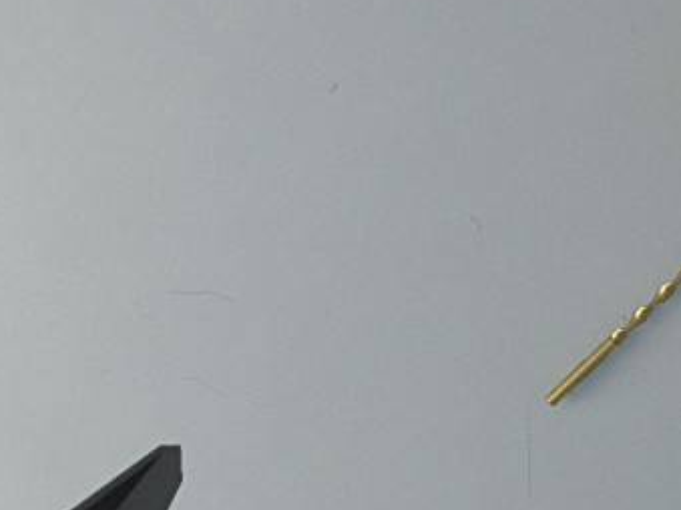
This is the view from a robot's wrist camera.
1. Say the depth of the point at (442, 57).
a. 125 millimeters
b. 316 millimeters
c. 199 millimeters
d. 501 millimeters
c.
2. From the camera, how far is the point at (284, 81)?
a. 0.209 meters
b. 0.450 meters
a.
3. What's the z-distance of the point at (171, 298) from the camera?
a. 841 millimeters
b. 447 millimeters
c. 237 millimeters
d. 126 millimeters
c.
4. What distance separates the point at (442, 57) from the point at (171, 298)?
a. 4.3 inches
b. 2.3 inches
a.
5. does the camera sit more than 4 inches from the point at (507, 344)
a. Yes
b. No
a.
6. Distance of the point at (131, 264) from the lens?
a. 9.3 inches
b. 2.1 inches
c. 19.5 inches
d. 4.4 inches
a.
